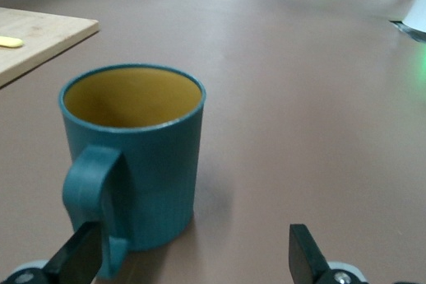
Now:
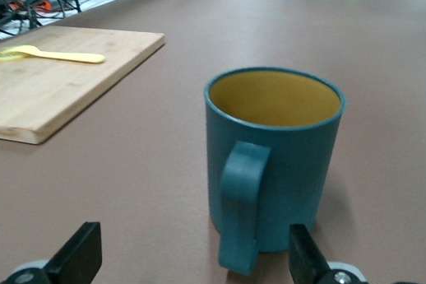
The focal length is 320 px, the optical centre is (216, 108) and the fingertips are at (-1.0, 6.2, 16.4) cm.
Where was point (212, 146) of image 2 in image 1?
[70, 147]
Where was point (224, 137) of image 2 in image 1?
[76, 140]
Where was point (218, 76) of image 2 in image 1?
[81, 76]
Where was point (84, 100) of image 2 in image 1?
out of view
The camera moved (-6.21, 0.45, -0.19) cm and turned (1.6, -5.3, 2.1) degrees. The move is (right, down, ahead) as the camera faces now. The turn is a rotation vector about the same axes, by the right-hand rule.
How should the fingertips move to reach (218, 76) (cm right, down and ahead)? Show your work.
Match in image 1: (81, 76)
Lens distortion: small
With the camera's turn undone = (81, 76) rotated by (-1.6, 5.3, -2.1) degrees = (114, 90)
Disparity in x = 114 − 218 = -104 px
Pixels from centre = 114 − 216 = -102 px
Depth = (focal length × move right − pixels from centre × move ahead) ÷ disparity = (320 × (-6.21) − (-102) × (-0.19)) ÷ (-104) = (-1987.2 − 19.38) ÷ (-104) = -2006.58 ÷ (-104) = 19.3 cm
Right of the camera = (x − centre x) × depth ÷ focal length = (218 − 216) × 19.3 ÷ 320 = 0.1 cm
Down from the camera = (y − centre y) × depth ÷ focal length = (76 − 108) × 19.3 ÷ 320 = -1.9 cm
Offset = (right, down, depth) − fingertips = (0.1, -1.9, 19.3) − (-1.0, 6.2, 16.4) = (1.1, -8.1, 2.9) cm
Between the fingers? no
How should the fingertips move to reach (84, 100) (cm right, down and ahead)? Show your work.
Match in image 1: out of view, so can't triangulate
Estimated depth ≈ 35.1 cm
Right of the camera = (x − centre x) × depth ÷ focal length = (84 − 216) × 35.1 ÷ 320 = -14.5 cm
Down from the camera = (y − centre y) × depth ÷ focal length = (100 − 108) × 35.1 ÷ 320 = -0.9 cm
Offset = (right, down, depth) − fingertips = (-14.5, -0.9, 35.1) − (-1.0, 6.2, 16.4) = (-13.5, -7.1, 18.7) cm
Between the fingers? no
